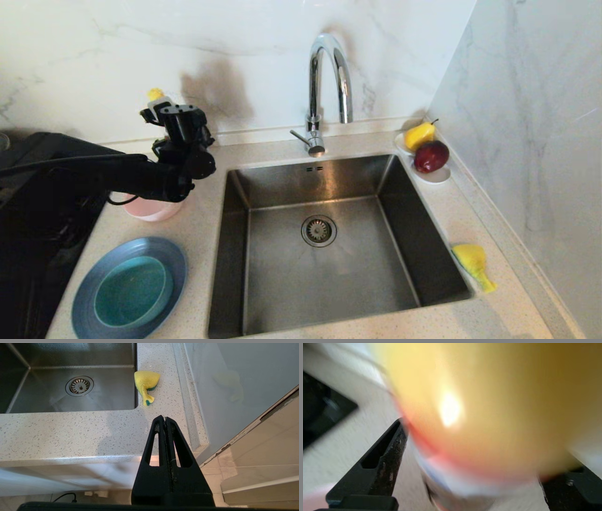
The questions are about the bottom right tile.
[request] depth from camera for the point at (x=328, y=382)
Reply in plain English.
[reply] That's 295 mm.
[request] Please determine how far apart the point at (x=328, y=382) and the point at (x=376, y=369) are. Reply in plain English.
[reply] It's about 86 mm.
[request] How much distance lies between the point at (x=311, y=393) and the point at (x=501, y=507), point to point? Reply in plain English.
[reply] Close to 342 mm.
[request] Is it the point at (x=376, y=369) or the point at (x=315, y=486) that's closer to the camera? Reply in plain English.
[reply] The point at (x=315, y=486) is in front.
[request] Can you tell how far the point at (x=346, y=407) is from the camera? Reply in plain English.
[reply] It's 262 mm away.
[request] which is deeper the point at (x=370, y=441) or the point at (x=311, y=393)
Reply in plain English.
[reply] It's the point at (x=311, y=393).
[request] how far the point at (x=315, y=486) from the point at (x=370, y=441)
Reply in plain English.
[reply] Estimated: 79 mm.
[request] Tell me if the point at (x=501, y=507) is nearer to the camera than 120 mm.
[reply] No
